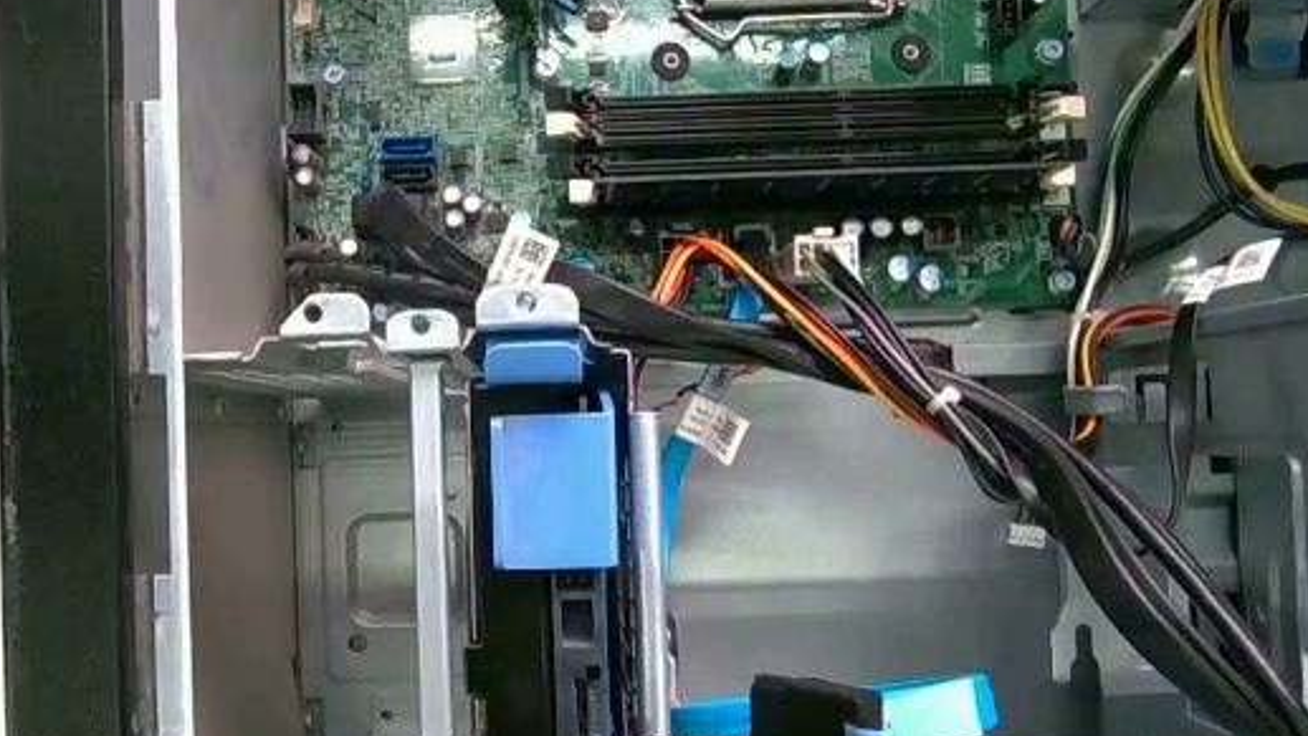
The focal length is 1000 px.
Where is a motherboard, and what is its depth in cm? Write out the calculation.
Location: (770, 26)
Edges: (287, 55), (1068, 55)
Span in pixels = 1068 - 287 = 781 px
Physical span: about 24.4 cm
Depth = focal length * physical span / span in pixels = 1000 * 24.4 / 781 = 31.2 cm
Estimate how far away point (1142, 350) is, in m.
0.269
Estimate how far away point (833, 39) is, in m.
0.312
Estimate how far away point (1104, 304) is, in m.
0.315
